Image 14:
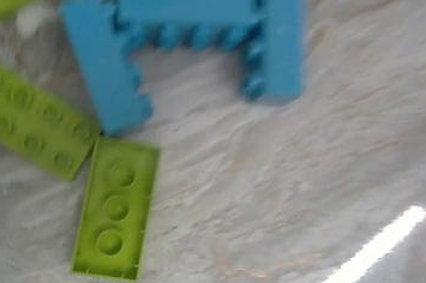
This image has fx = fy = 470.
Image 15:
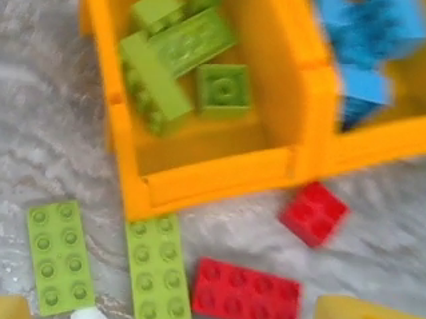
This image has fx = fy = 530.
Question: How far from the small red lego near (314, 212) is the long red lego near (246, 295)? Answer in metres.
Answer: 0.070 m

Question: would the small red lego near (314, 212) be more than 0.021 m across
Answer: yes

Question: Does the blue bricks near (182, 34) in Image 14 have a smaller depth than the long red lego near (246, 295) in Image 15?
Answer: yes

